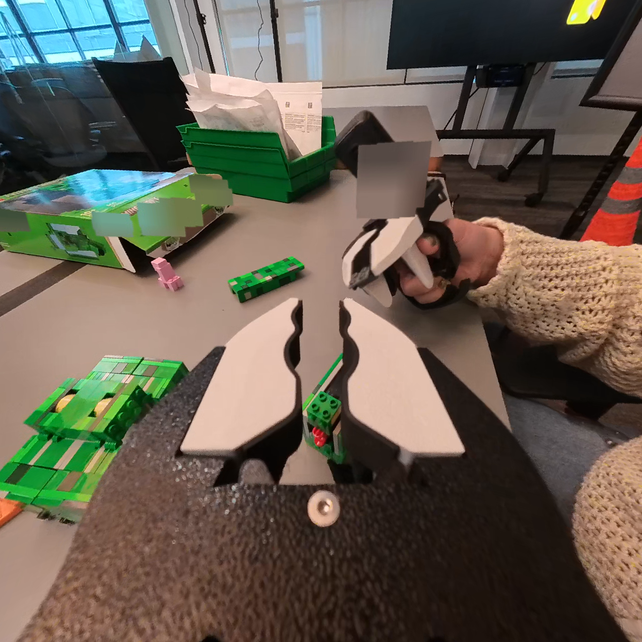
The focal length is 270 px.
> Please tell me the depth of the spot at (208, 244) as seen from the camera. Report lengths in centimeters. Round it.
Close to 45cm.
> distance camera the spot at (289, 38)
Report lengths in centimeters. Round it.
312cm from the camera.
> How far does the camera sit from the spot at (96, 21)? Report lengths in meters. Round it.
It's roughly 3.42m from the lens.
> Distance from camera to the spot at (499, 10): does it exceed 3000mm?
no
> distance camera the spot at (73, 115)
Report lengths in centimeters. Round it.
265cm.
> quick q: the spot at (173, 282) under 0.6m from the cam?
yes
